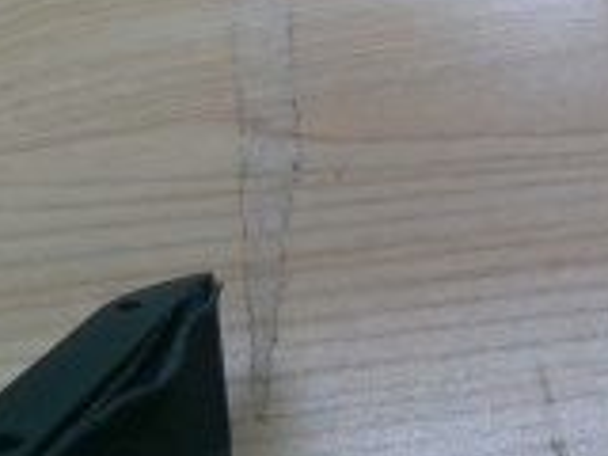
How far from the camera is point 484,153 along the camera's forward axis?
0.397ft

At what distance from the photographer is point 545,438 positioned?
98 mm

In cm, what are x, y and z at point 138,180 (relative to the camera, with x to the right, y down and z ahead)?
(-2.3, -0.7, 13.1)

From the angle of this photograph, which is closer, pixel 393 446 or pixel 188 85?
pixel 393 446

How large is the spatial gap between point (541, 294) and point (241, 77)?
60mm

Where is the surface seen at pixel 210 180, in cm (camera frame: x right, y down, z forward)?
(-1.3, -0.7, 12.9)

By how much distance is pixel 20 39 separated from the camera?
0.151m

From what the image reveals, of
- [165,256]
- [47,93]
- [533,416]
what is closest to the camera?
[533,416]

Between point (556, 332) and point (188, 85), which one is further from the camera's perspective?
point (188, 85)

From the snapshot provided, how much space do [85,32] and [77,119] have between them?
0.018m

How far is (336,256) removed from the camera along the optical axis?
11.8cm

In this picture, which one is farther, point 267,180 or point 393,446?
point 267,180

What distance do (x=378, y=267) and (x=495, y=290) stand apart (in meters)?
0.017

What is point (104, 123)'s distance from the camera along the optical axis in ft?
0.454

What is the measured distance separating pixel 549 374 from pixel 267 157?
54 millimetres

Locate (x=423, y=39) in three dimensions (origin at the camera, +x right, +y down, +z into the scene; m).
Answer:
(0.020, -0.030, 0.135)

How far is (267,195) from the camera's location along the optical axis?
125 millimetres

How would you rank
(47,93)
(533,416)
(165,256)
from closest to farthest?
(533,416), (165,256), (47,93)

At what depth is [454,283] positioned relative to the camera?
11.2 centimetres

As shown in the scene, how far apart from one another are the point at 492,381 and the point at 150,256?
0.052 metres

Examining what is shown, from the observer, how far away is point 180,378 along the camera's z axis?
0.083 m

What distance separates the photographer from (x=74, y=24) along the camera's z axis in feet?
0.496

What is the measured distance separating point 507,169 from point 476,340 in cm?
2.8
